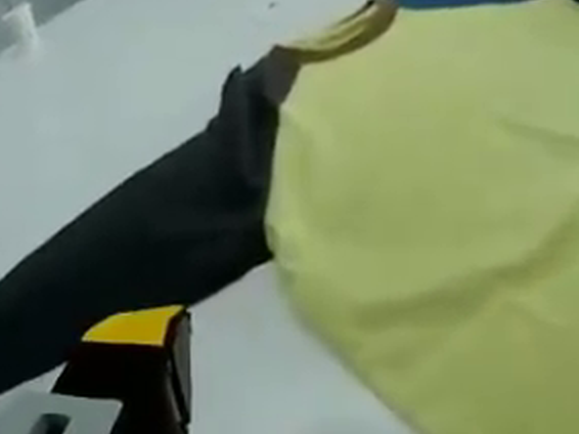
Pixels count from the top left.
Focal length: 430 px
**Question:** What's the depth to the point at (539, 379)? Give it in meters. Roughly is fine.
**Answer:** approximately 0.15 m

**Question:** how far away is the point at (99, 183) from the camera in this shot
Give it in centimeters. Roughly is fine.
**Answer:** approximately 34 cm

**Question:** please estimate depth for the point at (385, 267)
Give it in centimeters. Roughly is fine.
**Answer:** approximately 21 cm

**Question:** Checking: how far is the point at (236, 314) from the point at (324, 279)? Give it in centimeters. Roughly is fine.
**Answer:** approximately 5 cm

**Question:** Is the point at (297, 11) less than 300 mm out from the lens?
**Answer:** no

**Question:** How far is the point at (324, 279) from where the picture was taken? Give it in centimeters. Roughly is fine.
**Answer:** approximately 22 cm

